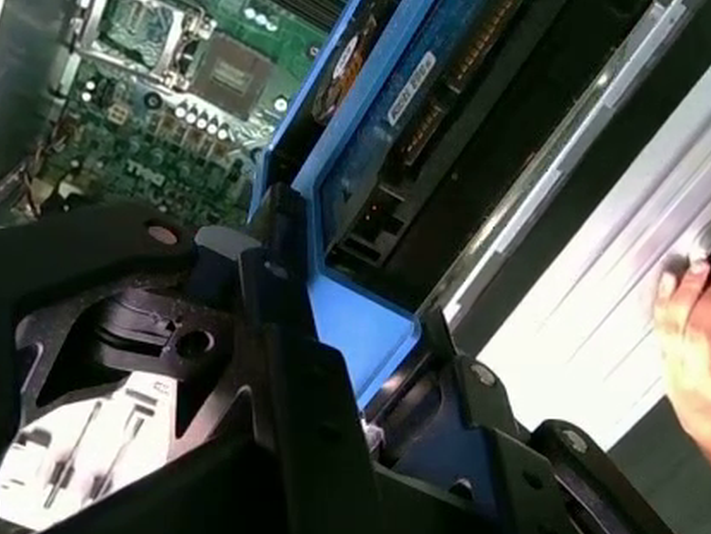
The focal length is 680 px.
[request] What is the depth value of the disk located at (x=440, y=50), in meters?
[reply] Roughly 0.131 m.
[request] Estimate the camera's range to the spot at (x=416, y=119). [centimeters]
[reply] It's roughly 13.2 cm from the lens.
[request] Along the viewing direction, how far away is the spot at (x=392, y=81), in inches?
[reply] Depth: 5.8 in.
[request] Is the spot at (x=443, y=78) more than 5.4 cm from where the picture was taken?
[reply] Yes.
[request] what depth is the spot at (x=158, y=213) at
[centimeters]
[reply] Roughly 11.2 cm.
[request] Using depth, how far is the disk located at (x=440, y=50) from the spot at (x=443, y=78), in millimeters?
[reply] Approximately 7 mm.
